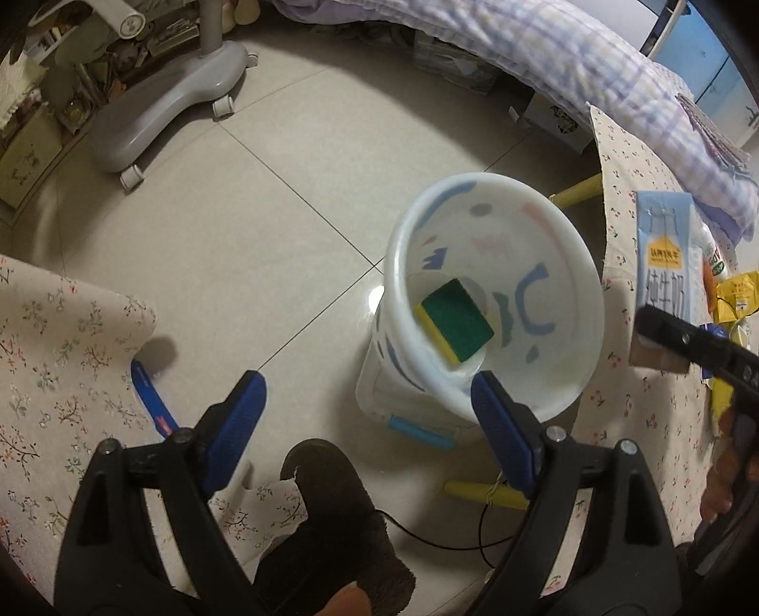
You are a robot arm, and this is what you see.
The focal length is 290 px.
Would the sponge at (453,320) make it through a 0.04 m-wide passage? no
